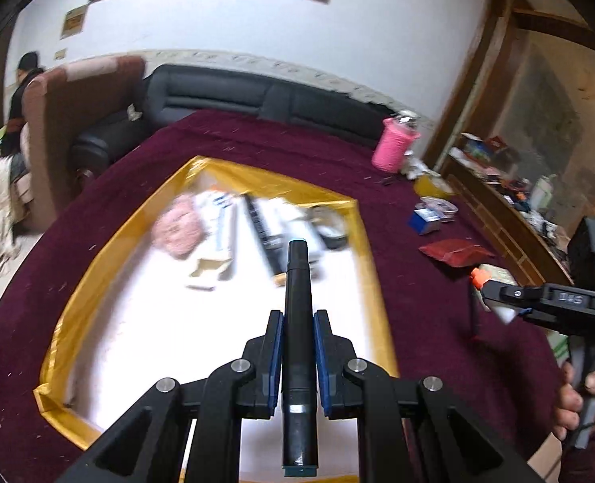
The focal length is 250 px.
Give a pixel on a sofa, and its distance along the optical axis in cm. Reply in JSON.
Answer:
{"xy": [240, 92], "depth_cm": 126.0}

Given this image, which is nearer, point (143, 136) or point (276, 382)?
point (276, 382)

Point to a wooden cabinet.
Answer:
(519, 232)

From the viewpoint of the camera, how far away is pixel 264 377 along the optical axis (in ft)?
0.236

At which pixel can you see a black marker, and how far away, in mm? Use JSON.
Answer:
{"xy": [297, 272], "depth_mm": 142}

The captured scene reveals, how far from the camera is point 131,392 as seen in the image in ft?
0.367

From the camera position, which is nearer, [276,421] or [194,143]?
[276,421]

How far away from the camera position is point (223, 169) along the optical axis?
297mm

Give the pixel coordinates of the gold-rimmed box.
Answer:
(79, 288)

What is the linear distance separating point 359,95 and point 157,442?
1939mm

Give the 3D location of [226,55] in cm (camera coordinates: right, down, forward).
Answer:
(-47.9, -127.4, 126.9)

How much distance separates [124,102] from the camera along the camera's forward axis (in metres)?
1.091

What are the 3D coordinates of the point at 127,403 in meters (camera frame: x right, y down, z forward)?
(-0.111, 0.104, 0.105)

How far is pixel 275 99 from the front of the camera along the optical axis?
1.313 m

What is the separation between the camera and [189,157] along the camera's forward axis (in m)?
0.373

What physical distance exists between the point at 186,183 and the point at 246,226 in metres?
0.096

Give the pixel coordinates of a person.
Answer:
[20,96]

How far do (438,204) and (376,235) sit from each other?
265mm

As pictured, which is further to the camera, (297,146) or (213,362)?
(297,146)

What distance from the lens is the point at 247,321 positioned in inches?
7.39

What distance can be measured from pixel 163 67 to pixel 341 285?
5.690 ft

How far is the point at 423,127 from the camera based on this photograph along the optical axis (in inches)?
67.07
